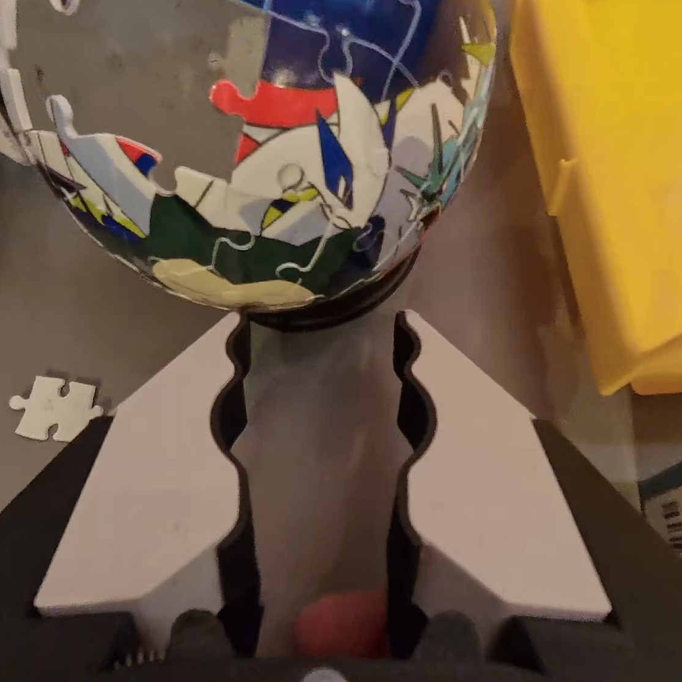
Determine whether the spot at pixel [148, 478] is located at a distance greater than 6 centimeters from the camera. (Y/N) Y
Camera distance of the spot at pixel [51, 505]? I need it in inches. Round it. The spot at pixel [51, 505] sits about 3 inches away.
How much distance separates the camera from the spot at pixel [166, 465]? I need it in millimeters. Maybe 80 millimeters.
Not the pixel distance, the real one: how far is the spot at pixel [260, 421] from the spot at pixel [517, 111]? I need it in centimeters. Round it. Roughly 17 centimeters.
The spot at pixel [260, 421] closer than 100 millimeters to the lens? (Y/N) N
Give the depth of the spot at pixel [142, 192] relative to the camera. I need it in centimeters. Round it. Looks like 10 centimeters.
